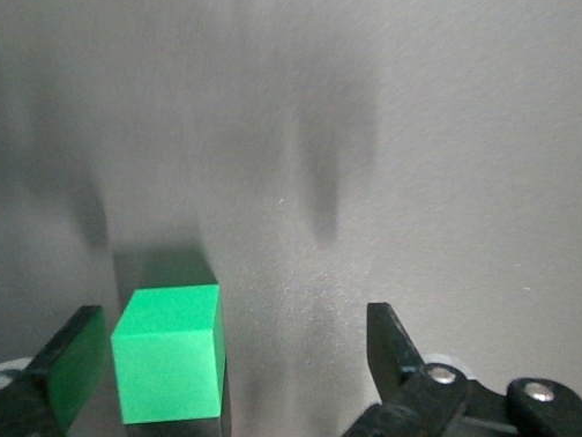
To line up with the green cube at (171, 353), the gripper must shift left.
